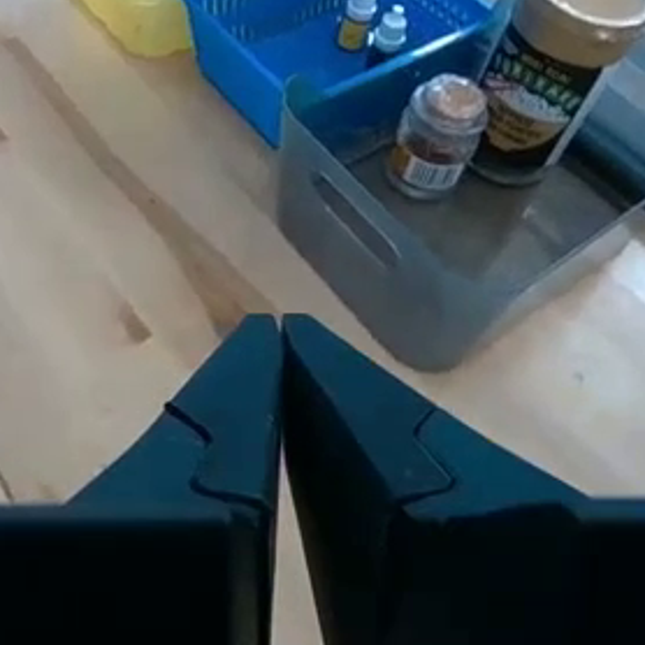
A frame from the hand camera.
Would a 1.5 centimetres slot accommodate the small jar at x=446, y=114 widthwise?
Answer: no
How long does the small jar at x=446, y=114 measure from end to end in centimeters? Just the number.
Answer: 6.5
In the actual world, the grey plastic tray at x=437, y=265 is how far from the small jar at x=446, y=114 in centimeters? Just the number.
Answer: 11.3
